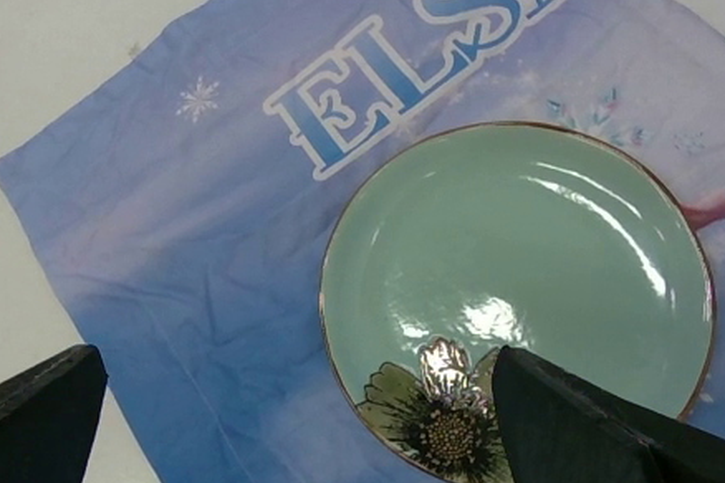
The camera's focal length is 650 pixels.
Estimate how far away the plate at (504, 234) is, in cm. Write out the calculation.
Actual size ≈ 19.5 cm
Edge pixels: (336, 374), (684, 220)
Size in the image = √((684 - 336)² + (374 - 220)²) = 381 px
Distance = focal length · actual size / size in the image = 650 · 19.5 / 381 = 33.3 cm
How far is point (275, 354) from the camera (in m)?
0.383
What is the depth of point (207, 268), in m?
0.411
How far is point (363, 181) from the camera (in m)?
0.395
